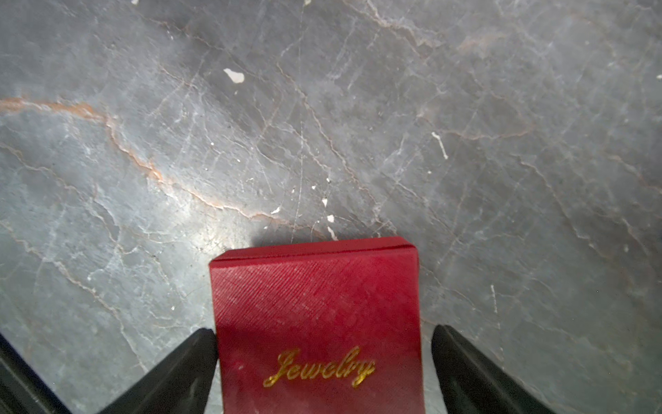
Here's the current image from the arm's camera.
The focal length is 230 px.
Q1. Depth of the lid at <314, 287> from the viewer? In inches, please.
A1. 4 inches, roughly.

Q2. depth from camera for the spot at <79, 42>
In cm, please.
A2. About 12 centimetres from the camera.

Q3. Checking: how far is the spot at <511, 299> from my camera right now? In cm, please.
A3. Looks like 13 centimetres.

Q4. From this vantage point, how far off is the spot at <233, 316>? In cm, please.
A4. The camera is 9 centimetres from the spot at <233, 316>.

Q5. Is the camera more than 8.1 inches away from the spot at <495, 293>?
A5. No

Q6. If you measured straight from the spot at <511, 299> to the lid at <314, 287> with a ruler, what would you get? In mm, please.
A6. Roughly 115 millimetres.

